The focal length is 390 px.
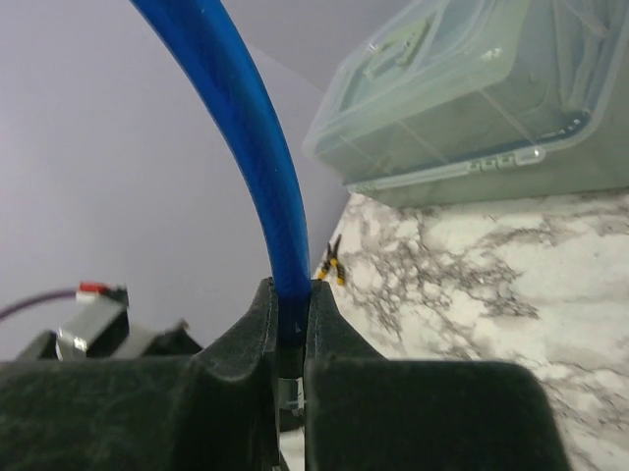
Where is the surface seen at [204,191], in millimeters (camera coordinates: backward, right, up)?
(-836, -244, 101)

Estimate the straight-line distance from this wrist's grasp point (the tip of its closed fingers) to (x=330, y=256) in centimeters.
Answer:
69.9

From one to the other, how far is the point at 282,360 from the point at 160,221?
2.503 feet

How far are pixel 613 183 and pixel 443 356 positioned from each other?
26.1 centimetres

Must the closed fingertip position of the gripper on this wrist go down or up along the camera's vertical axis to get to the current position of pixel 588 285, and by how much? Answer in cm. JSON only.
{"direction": "down", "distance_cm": 2.5}

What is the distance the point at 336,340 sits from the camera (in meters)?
0.087

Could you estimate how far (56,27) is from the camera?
0.706 meters

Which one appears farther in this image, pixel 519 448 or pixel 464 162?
pixel 464 162

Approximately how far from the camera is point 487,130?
36.2 centimetres

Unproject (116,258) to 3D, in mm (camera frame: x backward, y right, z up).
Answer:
(-781, -410, -41)

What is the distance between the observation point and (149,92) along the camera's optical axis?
0.776 metres

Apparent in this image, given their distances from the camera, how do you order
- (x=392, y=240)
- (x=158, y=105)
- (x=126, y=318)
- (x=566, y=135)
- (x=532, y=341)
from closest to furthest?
(x=126, y=318) → (x=566, y=135) → (x=532, y=341) → (x=392, y=240) → (x=158, y=105)

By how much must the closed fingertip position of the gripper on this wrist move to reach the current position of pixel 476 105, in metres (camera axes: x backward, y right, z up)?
(-0.190, 0.146, 0.137)

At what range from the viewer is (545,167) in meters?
0.370

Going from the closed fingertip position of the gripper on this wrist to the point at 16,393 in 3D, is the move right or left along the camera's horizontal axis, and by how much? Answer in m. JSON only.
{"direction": "left", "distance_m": 0.020}

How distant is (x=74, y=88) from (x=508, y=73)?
76.3 centimetres

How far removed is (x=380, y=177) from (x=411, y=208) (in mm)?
136

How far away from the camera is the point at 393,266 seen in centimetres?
64.4

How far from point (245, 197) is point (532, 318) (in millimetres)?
636

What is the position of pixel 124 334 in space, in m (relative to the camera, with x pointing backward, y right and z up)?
(-0.289, -0.146, -0.073)

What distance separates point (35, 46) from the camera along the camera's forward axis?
2.283 ft

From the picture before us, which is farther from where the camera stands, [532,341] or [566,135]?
[532,341]

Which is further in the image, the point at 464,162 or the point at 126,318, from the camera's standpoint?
the point at 464,162

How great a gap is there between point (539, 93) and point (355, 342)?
0.304m

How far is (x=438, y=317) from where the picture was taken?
1.673 ft

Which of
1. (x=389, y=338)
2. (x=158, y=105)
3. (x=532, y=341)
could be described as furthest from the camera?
(x=158, y=105)

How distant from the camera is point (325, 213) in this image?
0.946 meters
